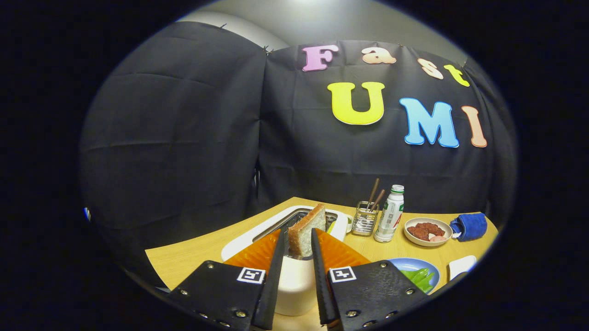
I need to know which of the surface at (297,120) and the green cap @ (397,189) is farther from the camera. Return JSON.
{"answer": "surface at (297,120)"}

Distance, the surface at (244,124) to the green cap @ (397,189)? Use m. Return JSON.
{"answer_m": 0.806}

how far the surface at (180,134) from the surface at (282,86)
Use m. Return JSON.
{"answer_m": 0.686}

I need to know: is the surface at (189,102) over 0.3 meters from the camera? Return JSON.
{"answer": true}

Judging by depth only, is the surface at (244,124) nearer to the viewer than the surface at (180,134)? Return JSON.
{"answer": false}

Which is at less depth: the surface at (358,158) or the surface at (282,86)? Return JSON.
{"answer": "surface at (358,158)"}

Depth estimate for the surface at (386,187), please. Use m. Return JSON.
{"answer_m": 0.633}

